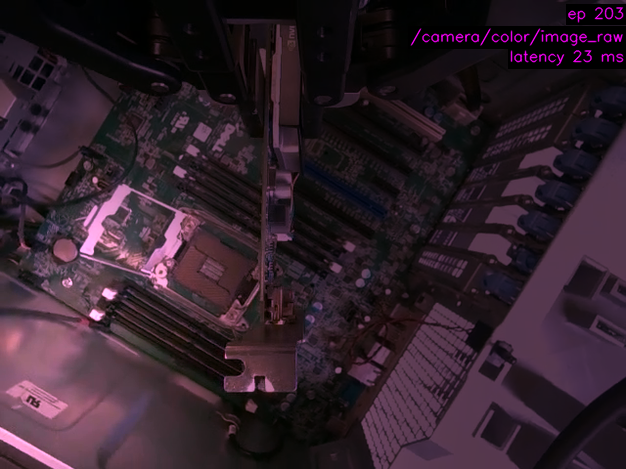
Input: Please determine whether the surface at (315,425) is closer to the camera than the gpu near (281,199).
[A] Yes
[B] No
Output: [B] No
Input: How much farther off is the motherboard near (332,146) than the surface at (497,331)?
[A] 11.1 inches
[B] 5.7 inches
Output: [B] 5.7 inches
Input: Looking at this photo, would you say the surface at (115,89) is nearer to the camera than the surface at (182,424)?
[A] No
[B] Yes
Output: [A] No
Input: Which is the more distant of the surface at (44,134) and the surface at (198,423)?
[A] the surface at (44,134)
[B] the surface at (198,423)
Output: [A] the surface at (44,134)
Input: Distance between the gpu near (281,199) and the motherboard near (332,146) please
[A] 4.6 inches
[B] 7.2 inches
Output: [B] 7.2 inches
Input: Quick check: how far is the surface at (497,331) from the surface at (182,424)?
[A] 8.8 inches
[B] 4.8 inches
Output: [A] 8.8 inches
